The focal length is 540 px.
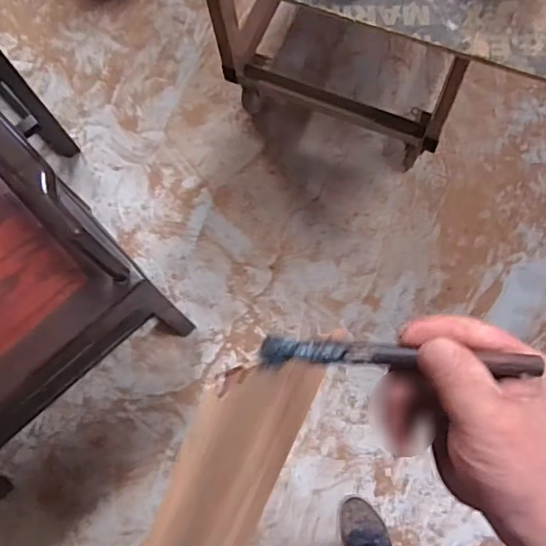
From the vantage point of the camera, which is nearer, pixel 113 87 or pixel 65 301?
pixel 65 301

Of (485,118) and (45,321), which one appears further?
(485,118)

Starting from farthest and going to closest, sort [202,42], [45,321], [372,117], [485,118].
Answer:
[202,42] → [485,118] → [372,117] → [45,321]

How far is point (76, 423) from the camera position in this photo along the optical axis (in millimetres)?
1330

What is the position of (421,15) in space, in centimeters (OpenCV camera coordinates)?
(19.1, -32.8, 66.6)

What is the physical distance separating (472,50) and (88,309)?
74.6cm

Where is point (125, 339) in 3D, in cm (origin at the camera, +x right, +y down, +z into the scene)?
(-35.3, 16.2, 134.2)

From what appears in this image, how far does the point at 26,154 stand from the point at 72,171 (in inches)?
29.64

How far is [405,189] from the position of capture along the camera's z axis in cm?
142.9

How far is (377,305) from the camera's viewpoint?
133.3 cm

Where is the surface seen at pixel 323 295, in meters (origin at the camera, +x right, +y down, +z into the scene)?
(0.133, 0.056, 1.366)

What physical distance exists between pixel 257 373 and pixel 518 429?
5.38 inches

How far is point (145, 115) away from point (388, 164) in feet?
2.325

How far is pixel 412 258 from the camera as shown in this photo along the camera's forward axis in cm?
137.9

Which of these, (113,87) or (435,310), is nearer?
(435,310)

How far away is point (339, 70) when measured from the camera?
1.571 meters

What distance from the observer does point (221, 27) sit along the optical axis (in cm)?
119.3

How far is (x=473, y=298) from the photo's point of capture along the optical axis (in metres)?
1.338

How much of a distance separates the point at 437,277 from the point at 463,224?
0.540 ft

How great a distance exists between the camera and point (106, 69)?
5.309 ft

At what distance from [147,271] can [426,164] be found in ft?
2.620

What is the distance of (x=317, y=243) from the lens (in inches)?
55.59

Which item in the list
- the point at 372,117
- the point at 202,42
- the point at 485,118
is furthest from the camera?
the point at 202,42
